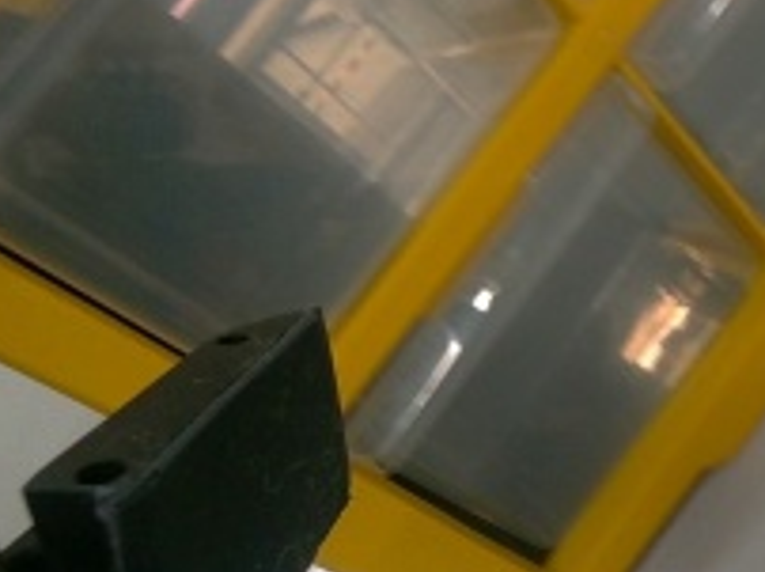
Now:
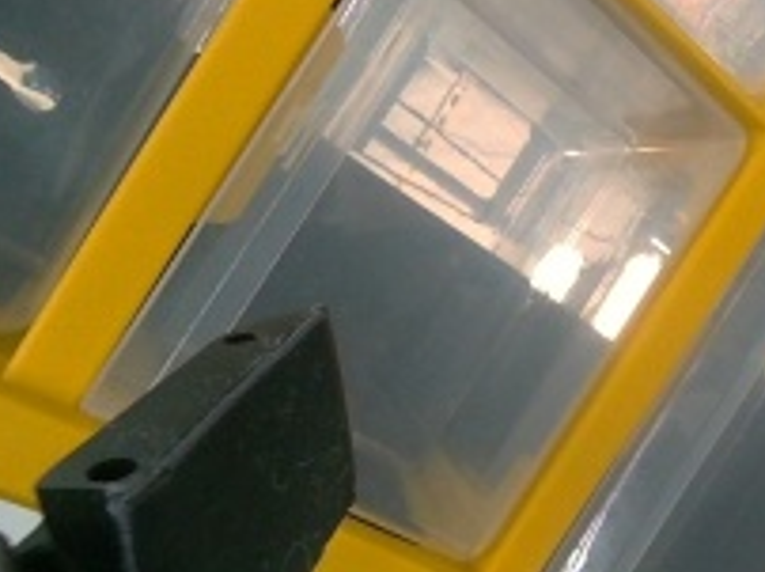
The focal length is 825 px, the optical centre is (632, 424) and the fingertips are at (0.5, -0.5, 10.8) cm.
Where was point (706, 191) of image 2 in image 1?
[519, 76]
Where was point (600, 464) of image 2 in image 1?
[400, 322]
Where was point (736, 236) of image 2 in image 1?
[544, 119]
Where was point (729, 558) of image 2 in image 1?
[531, 438]
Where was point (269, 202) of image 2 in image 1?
out of view
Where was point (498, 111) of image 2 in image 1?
out of view
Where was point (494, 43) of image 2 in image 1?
out of view
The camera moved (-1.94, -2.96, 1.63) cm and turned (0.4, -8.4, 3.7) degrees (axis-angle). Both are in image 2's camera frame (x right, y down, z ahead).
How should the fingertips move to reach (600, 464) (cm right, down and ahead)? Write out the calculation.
In image 1: (400, 322)
Lens distortion: small
With the camera's turn undone = (400, 322) rotated by (-0.4, 8.4, -3.7) degrees = (521, 342)
Disparity in y = 342 − 464 = -122 px
Pixels from centre = 342 − 424 = -82 px
Depth = (focal length × move down − pixels from centre × move ahead) ÷ disparity = (825 × (-2.96) − (-82) × 1.63) ÷ (-122) = (-2442 − (-133.66)) ÷ (-122) = -2308.34 ÷ (-122) = 18.9 cm
Right of the camera = (x − centre x) × depth ÷ focal length = (600 − 632) × 18.9 ÷ 825 = -0.7 cm
Down from the camera = (y − centre y) × depth ÷ focal length = (464 − 424) × 18.9 ÷ 825 = 0.9 cm
From the fingertips = (right, down, depth) − fingertips = (-0.7, 0.9, 18.9) − (0.5, -0.5, 10.8) = (-1.2, 1.4, 8.1) cm
Would the fingertips close on that exact spot? no
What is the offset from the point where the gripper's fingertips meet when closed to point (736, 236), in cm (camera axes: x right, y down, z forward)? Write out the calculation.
In image 1: (544, 119)
Lens distortion: small
With the camera's turn undone = (544, 119) rotated by (-0.4, 8.4, -3.7) degrees = (646, 130)
Disparity in y = 130 − 236 = -106 px
Pixels from centre = 130 − 424 = -294 px
Depth = (focal length × move down − pixels from centre × move ahead) ÷ disparity = (825 × (-2.96) − (-294) × 1.63) ÷ (-106) = (-2442 − (-479.22)) ÷ (-106) = -1962.78 ÷ (-106) = 18.5 cm
Right of the camera = (x − centre x) × depth ÷ focal length = (736 − 632) × 18.5 ÷ 825 = 2.3 cm
Down from the camera = (y − centre y) × depth ÷ focal length = (236 − 424) × 18.5 ÷ 825 = -4.2 cm
From the fingertips = (right, down, depth) − fingertips = (2.3, -4.2, 18.5) − (0.5, -0.5, 10.8) = (1.8, -3.7, 7.7) cm
Would the fingertips close on that exact spot? no
